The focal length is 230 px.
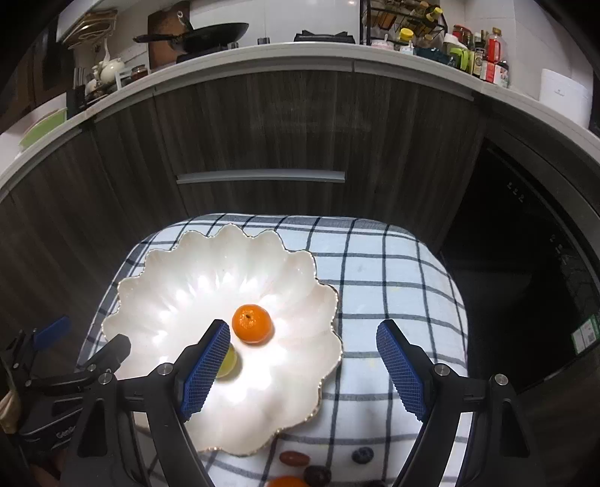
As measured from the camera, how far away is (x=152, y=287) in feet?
0.880

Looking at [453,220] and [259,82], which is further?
[453,220]

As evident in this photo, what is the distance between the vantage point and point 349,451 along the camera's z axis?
0.171 metres

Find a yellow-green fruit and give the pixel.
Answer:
[228, 362]

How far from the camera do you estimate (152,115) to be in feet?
1.670

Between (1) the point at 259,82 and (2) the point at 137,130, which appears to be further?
(2) the point at 137,130

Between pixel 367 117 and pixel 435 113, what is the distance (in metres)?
0.198

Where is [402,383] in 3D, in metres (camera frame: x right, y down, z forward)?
(0.039, 0.050, 0.076)

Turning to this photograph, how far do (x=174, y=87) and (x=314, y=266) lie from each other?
0.660 m

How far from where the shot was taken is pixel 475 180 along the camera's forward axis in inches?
20.23

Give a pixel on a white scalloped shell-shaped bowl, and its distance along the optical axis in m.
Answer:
[180,285], 0.294 m

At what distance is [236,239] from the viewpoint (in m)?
0.310

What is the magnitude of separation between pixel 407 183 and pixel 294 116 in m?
0.392

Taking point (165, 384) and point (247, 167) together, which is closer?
point (165, 384)

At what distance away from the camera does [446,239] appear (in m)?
0.724

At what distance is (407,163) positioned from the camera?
0.595 m

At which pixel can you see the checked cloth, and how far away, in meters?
[390,285], 0.315 meters

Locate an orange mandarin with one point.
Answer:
(251, 323)

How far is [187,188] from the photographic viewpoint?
72.4 cm

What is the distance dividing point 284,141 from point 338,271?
1.459 ft

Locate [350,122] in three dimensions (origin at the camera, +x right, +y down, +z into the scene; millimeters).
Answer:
(126, -363, 530)
